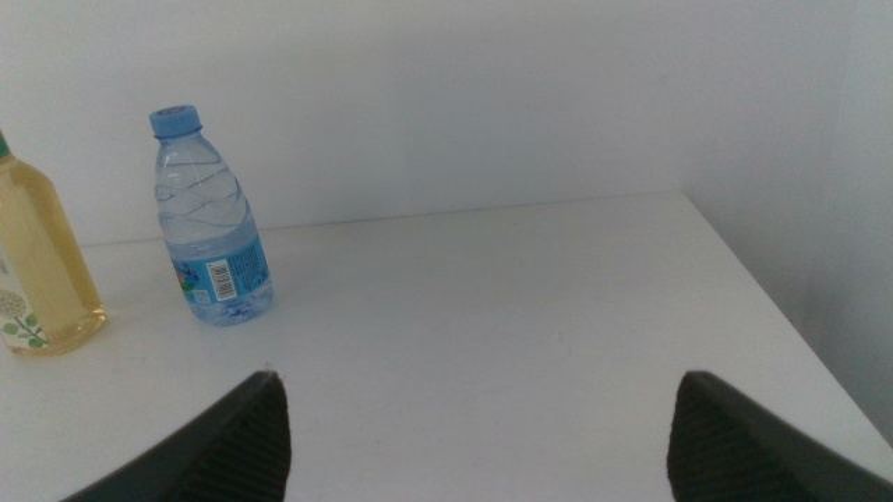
which way to nudge the arm for the bottle seen at column 209, row 229, left or right
To reach the bottle seen at column 209, row 229, the hand has to go left.
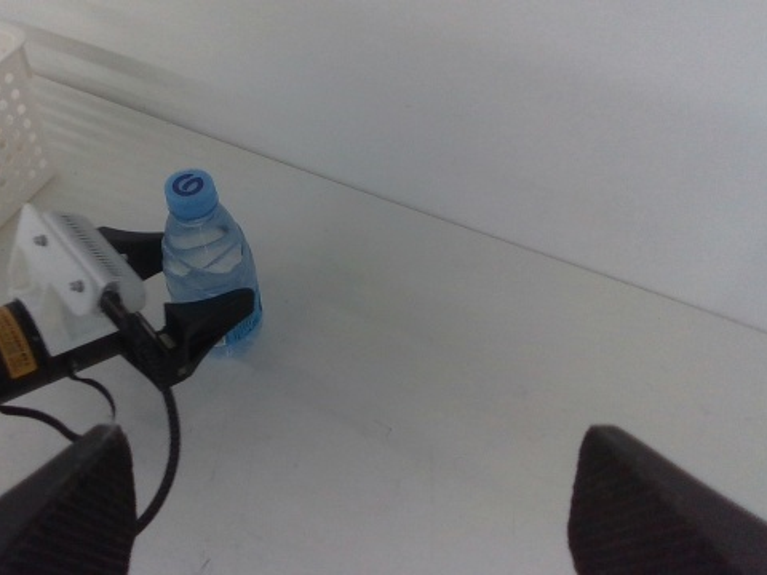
which way to nudge the arm for the bottle seen at column 208, row 256, left or right
To reach the bottle seen at column 208, row 256, the hand has to go left.
